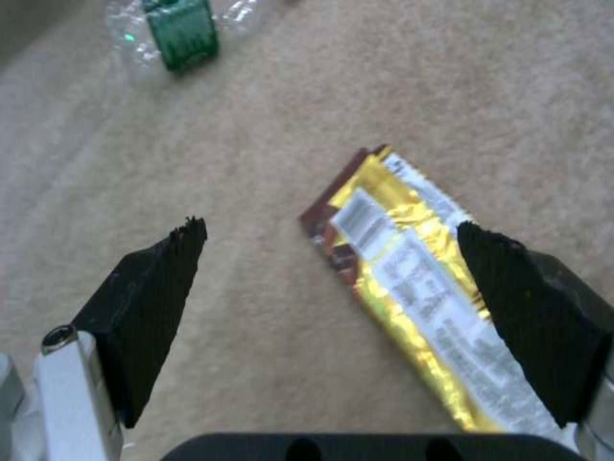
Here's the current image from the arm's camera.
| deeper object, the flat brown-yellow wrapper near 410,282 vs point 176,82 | point 176,82 |
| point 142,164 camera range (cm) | 26.6 |
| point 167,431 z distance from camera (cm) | 17.9 |
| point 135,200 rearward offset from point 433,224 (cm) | 7.1 |
